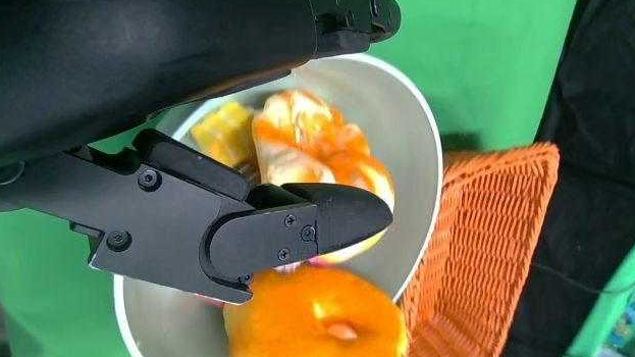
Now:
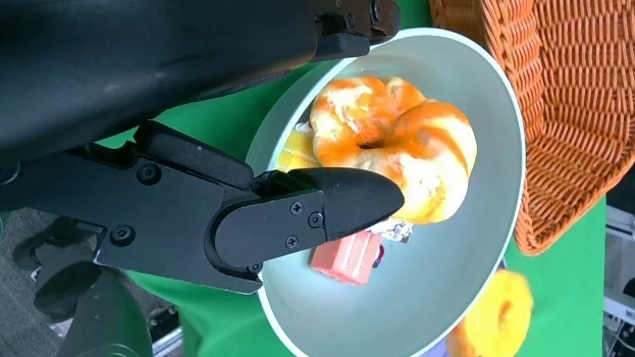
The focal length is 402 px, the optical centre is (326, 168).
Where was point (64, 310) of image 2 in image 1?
out of view
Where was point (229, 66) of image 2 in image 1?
on the gripper
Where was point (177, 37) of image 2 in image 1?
on the gripper
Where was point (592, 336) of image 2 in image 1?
out of view
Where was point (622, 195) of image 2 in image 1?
hidden
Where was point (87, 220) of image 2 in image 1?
on the gripper
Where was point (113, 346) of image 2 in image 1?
out of view
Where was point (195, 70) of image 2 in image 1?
on the gripper
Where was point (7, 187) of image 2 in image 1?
on the gripper
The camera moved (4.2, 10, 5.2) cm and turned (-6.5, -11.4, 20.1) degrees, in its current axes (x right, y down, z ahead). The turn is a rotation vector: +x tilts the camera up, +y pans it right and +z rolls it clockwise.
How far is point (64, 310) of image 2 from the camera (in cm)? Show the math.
Same point in image 1: out of view, so can't triangulate
Estimated depth ≈ 53.1 cm
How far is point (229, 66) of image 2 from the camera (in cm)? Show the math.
Same point in image 1: it moves with the camera, so can't triangulate
Estimated depth ≈ 7.1 cm
